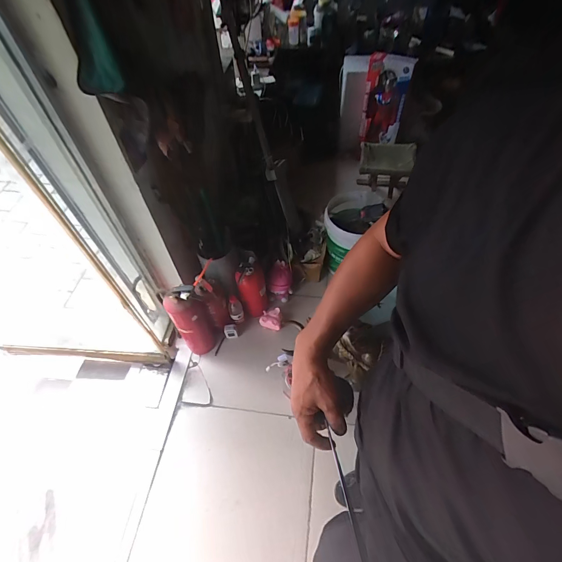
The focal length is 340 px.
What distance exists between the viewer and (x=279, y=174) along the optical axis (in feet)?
5.099

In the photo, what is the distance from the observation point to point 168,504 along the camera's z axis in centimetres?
120.4

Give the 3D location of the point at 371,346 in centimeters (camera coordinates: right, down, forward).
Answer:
(34.8, 25.2, 128.5)

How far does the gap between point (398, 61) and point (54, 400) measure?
8.152ft

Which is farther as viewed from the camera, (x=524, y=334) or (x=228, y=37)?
(x=228, y=37)

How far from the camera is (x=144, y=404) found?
1.402m

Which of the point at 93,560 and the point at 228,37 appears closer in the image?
the point at 93,560

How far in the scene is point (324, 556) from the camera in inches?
28.68

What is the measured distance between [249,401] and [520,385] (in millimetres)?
1327

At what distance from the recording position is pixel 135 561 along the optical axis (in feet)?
3.686

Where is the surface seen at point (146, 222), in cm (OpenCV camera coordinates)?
(-44.8, -19.3, 111.4)

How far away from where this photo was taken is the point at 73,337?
1703 millimetres

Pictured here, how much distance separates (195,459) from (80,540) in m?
0.438

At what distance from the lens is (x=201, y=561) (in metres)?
1.091

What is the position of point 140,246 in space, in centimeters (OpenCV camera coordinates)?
(-49.5, -12.2, 117.9)

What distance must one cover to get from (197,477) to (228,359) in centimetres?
47.0

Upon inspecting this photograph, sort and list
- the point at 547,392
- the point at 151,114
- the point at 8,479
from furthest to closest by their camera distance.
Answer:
the point at 8,479, the point at 151,114, the point at 547,392

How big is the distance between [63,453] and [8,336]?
45.25 inches

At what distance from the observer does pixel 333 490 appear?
1232 millimetres

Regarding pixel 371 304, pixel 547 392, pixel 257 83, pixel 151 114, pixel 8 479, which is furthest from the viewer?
pixel 257 83

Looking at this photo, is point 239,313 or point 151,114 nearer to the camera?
point 151,114

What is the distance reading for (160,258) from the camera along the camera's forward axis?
124.9 centimetres

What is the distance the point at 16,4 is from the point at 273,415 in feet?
4.542
